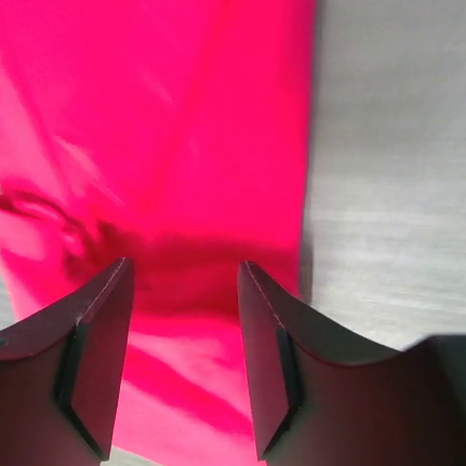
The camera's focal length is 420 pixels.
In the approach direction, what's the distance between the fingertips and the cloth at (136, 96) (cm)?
9.7 centimeters
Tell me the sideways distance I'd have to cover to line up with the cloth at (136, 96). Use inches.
left: 1.0 inches
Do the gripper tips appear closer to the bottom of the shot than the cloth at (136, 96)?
yes
